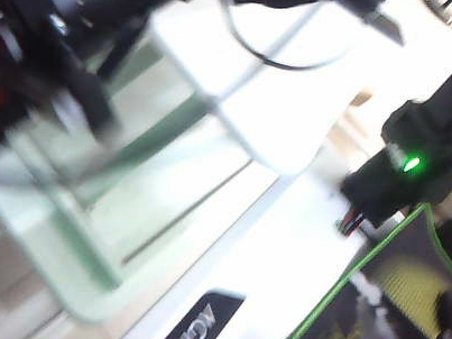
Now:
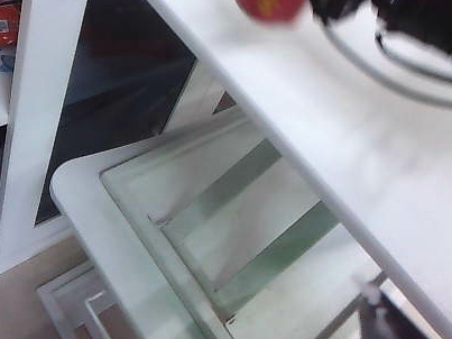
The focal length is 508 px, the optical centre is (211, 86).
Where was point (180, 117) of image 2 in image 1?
hidden
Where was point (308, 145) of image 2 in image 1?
[161, 24]
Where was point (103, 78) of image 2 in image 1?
out of view
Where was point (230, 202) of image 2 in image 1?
hidden
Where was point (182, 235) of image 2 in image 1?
[48, 139]
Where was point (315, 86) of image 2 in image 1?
out of view
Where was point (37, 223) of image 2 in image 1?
out of view
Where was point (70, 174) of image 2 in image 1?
out of view
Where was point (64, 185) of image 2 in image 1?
out of view
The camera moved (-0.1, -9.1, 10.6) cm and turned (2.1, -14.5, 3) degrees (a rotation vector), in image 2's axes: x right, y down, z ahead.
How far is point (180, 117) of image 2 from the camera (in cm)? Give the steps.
Match in image 1: hidden, so can't triangulate
Estimated depth ~ 99.0 cm
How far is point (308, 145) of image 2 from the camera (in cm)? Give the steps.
Match in image 1: (161, 24)
Lens distortion: small
Without the rotation = (161, 24) rotated by (-2.1, 14.5, -3) degrees = (288, 42)
Parallax in y = 42 - 145 = -103 px
Pixels from centre = 42 - 86 = -44 px
Depth = (focal length * move down - pixels from centre * move ahead) / parallax = (508 * (-9.1) - (-44) * 10.6) / (-103) = (-4622.8 - (-466.4)) / (-103) = -4156.4 / (-103) = 40.4 cm
